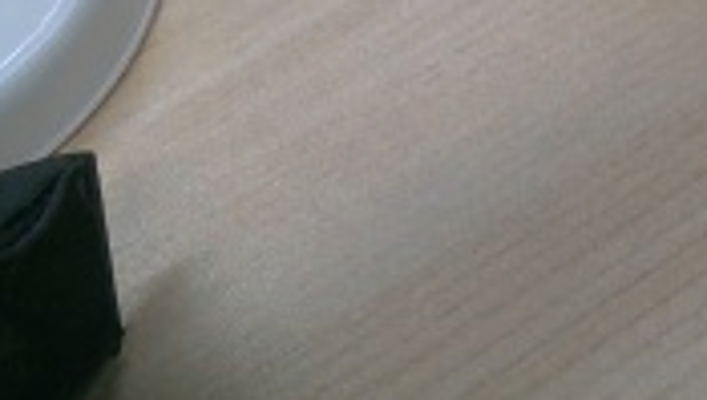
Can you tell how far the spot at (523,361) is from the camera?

About 9.7cm.

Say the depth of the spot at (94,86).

The depth is 11.3cm.

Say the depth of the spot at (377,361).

The camera is 9.9cm from the spot at (377,361).

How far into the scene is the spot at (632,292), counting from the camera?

The camera is 9.9cm from the spot at (632,292).

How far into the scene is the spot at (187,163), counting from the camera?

It's 11.1cm away.

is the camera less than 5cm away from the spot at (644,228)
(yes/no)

no

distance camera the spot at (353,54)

It's about 11.4cm away.

